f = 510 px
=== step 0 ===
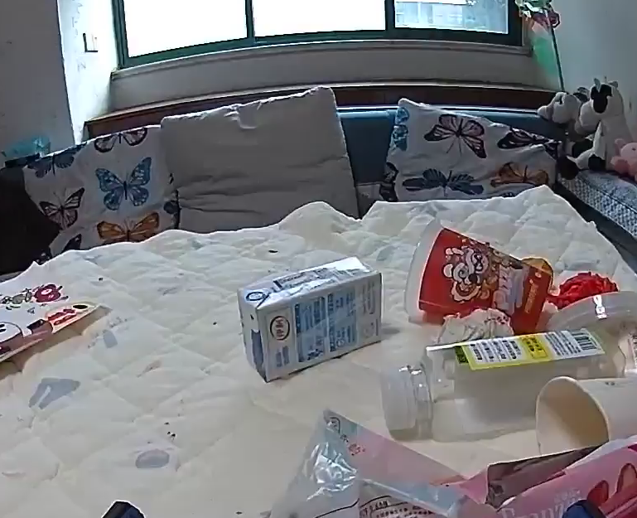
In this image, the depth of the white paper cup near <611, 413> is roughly 0.23 m.
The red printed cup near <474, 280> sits 0.40 m from the camera.
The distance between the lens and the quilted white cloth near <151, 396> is 0.38 m.
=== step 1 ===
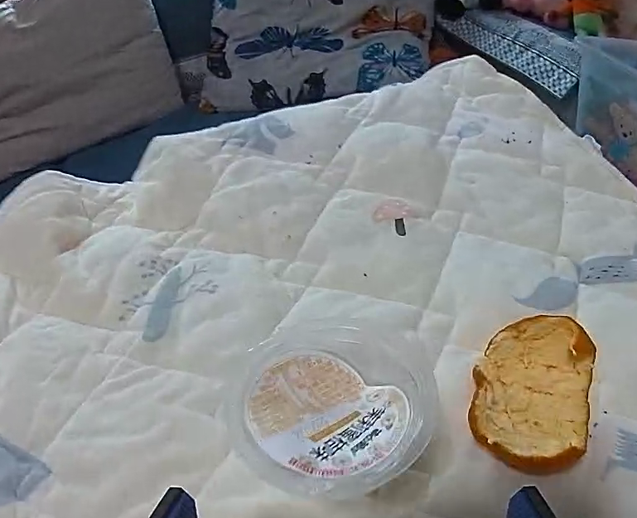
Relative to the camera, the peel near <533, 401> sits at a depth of 0.18 m.
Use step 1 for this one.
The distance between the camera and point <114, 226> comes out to 0.29 m.
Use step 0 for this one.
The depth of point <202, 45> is 2.41 m.
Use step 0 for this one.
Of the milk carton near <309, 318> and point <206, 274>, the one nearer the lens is the milk carton near <309, 318>.
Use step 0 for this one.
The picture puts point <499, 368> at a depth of 0.29 m.
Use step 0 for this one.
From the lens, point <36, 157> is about 1.75 m away.
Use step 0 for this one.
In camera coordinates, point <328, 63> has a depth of 2.33 m.
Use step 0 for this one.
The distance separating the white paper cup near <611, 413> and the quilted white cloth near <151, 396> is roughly 0.33 m.
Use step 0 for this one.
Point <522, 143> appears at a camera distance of 1.67 m.
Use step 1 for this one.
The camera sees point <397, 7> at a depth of 1.25 m.
